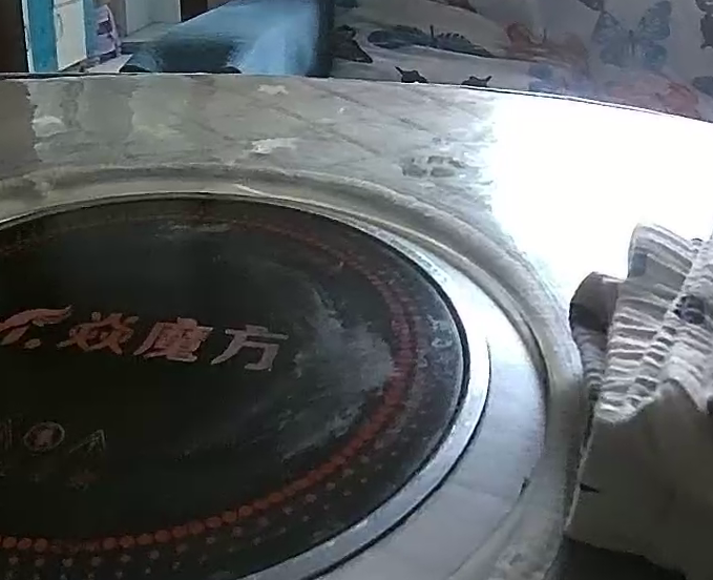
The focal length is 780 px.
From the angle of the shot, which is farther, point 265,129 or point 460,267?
point 265,129

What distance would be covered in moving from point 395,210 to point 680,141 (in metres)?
0.24

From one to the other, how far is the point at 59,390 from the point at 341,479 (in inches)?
3.57

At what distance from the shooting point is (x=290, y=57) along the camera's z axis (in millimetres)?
1438

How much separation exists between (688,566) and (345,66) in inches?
60.30

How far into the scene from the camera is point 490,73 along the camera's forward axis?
5.182ft

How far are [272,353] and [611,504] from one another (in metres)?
0.12

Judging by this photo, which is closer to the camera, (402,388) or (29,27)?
(402,388)

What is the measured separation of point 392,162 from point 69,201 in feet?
0.52

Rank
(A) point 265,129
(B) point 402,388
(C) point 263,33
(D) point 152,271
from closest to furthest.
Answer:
(B) point 402,388 < (D) point 152,271 < (A) point 265,129 < (C) point 263,33

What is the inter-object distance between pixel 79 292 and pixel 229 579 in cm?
14.5

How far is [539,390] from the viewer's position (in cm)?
23.0

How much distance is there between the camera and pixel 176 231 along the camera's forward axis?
314 millimetres

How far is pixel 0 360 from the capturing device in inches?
9.11

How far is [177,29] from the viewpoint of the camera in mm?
1296

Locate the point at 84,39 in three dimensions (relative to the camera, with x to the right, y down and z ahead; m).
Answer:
(-1.182, -1.150, 3.221)

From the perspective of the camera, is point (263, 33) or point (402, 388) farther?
point (263, 33)

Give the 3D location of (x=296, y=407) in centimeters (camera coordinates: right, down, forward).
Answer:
(-1.7, 3.3, 21.8)

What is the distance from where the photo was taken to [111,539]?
6.68 inches

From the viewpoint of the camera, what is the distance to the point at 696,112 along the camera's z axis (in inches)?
61.91

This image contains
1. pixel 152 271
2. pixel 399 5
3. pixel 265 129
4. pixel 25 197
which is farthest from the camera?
pixel 399 5

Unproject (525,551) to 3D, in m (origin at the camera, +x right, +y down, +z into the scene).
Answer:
(0.039, 0.059, 0.169)

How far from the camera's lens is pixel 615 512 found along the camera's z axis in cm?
15.4
